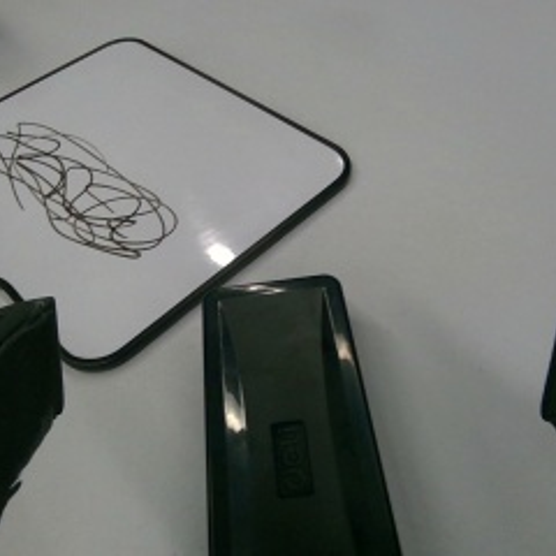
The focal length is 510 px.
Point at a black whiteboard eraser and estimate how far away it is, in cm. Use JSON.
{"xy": [300, 503], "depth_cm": 13.2}
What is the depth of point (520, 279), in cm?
19.8
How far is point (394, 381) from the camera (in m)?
0.179
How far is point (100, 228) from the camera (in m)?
0.233
